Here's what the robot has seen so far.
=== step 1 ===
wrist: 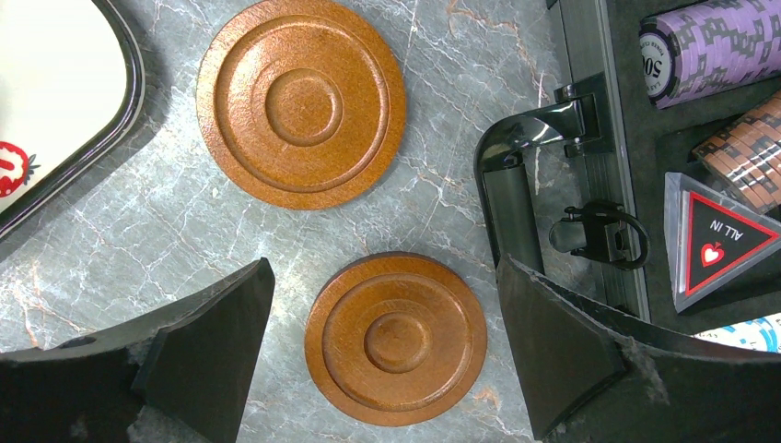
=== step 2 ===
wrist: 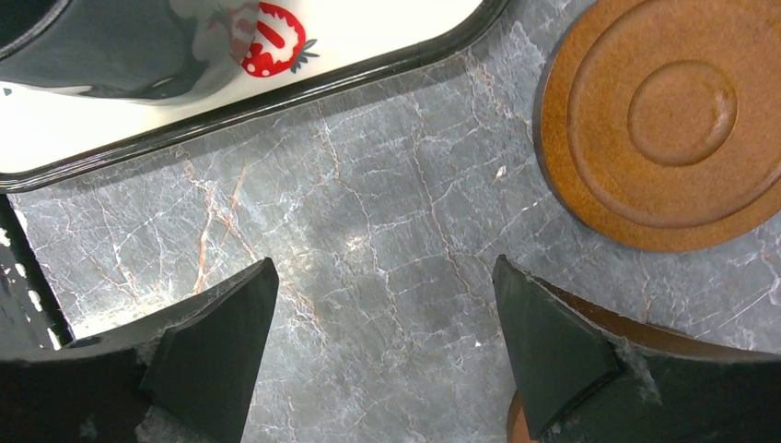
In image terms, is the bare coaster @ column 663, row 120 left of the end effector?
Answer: no
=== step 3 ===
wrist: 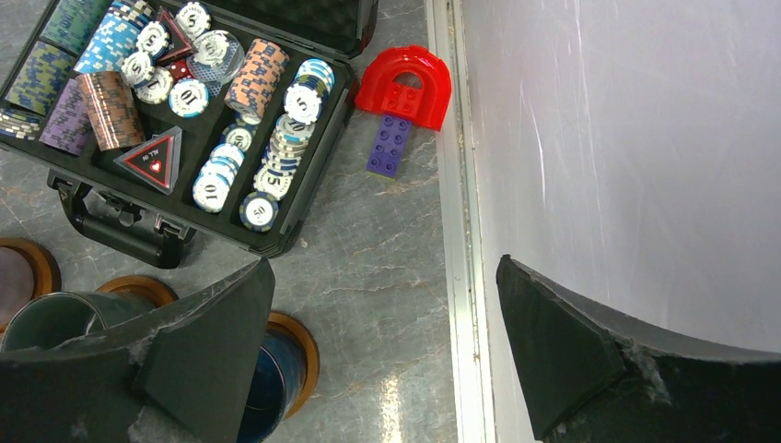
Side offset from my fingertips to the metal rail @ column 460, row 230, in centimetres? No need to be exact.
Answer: The TCP must translate sideways to align with the metal rail @ column 460, row 230, by 8 cm to the right.
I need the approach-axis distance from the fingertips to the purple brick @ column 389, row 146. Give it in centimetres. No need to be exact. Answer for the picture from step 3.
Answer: The along-axis distance from the fingertips to the purple brick @ column 389, row 146 works out to 25 cm.
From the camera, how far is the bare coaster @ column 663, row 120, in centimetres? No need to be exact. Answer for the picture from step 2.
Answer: The bare coaster @ column 663, row 120 sits 16 cm from the camera.
